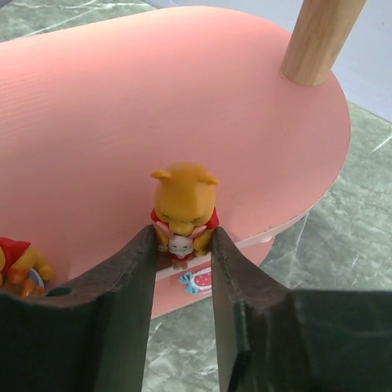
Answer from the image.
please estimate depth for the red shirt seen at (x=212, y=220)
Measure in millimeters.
Close to 137 mm.
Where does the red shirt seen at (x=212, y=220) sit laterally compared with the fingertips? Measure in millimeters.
Around 13 mm to the right.
